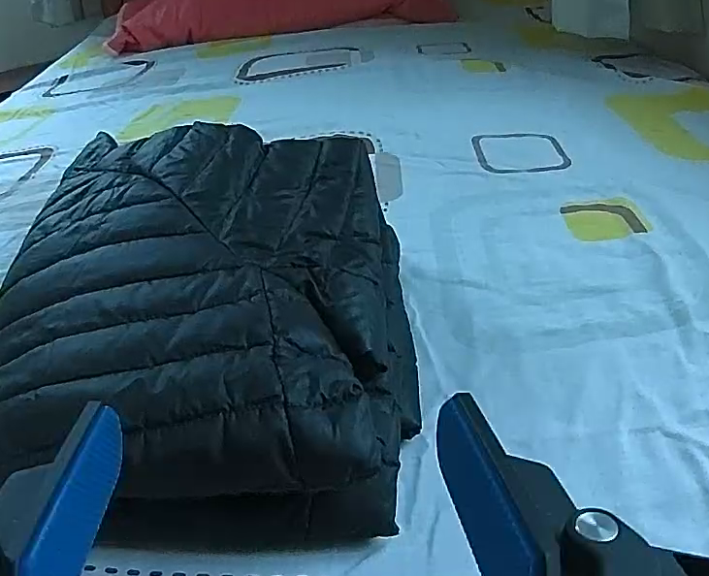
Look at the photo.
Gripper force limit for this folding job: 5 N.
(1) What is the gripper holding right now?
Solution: The gripper isn't holding anything; its jaws are open.
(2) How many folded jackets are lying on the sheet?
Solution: One jacket
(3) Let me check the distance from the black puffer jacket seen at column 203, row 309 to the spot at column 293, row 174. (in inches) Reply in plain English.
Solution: Approximately 6.3 inches.
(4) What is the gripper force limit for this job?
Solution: The gripper force limit is 5 N.
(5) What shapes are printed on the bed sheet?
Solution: Rounded squares and rectangles
